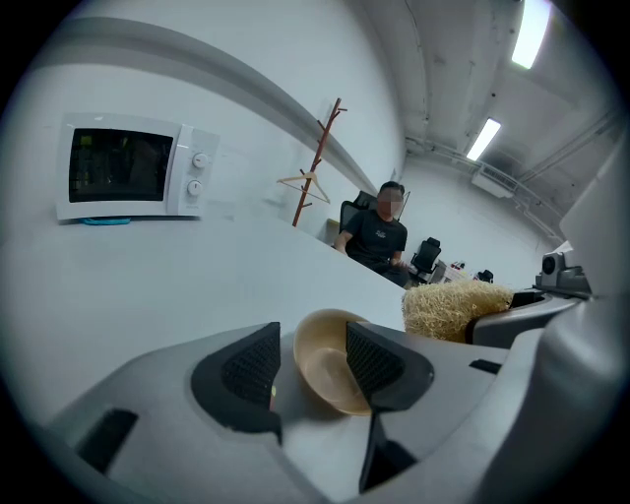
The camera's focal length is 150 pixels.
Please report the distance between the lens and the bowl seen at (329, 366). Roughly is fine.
~15 centimetres
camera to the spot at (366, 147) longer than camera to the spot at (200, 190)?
yes
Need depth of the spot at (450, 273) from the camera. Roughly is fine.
~237 centimetres
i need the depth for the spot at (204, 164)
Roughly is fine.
~31 centimetres
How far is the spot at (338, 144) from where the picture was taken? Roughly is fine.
~126 centimetres
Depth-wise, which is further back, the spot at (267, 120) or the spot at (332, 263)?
the spot at (267, 120)
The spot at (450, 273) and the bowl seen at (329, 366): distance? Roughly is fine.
~351 centimetres
